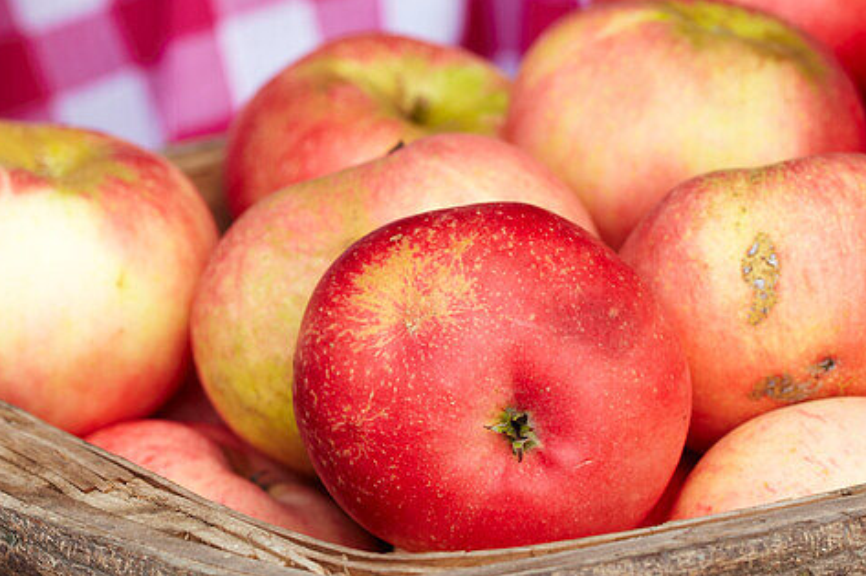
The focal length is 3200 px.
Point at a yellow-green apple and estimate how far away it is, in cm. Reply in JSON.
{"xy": [308, 249], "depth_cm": 63.1}
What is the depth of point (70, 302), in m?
0.644
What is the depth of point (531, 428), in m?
0.587
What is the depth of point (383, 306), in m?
0.593
